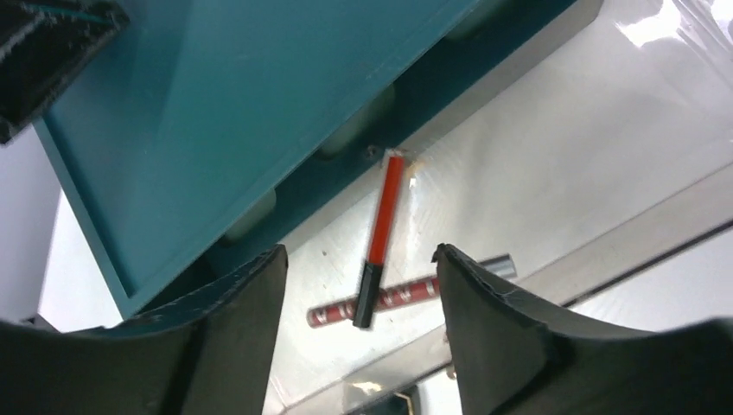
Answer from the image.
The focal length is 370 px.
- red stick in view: true
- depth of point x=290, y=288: 0.371 meters
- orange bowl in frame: false
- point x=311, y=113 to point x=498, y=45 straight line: 0.112 meters
